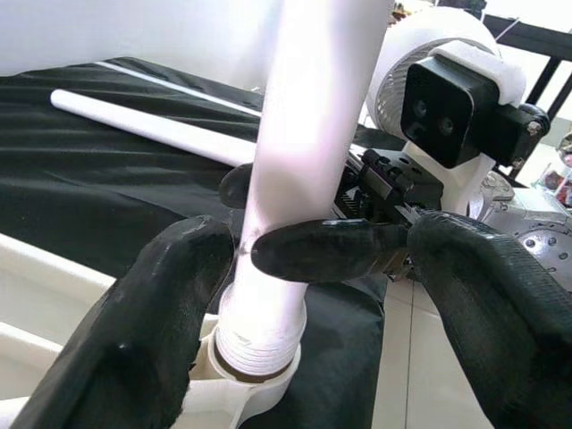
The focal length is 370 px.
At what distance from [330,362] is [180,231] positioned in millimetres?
272

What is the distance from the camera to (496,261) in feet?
0.23

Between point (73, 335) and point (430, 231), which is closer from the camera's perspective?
point (73, 335)

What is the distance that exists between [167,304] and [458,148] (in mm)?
149

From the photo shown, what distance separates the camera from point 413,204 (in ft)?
0.61

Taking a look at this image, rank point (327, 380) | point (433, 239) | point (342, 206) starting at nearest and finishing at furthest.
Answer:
point (433, 239), point (342, 206), point (327, 380)

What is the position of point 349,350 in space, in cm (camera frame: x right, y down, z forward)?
(5.4, 12.1, 33.1)

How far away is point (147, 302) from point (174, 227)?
2.6 cm

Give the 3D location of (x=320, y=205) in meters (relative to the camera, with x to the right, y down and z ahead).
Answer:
(0.013, -0.005, 0.154)

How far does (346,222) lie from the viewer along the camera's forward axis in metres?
0.14

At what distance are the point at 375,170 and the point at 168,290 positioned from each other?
149 millimetres

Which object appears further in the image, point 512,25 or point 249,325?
point 512,25

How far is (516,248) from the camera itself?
0.243 ft

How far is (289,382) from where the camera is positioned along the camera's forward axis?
10.39 inches

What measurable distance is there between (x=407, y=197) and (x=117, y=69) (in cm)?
88.8

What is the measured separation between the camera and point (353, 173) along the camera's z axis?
0.20m

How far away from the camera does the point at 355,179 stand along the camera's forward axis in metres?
0.20

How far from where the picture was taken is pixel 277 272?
142 millimetres

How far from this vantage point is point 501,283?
0.212ft

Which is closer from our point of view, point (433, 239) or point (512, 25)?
point (433, 239)

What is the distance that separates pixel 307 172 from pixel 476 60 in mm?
96

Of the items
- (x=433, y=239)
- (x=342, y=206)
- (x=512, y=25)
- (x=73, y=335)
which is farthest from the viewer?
(x=512, y=25)

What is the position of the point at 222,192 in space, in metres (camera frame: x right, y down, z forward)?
(-0.037, -0.013, 0.206)
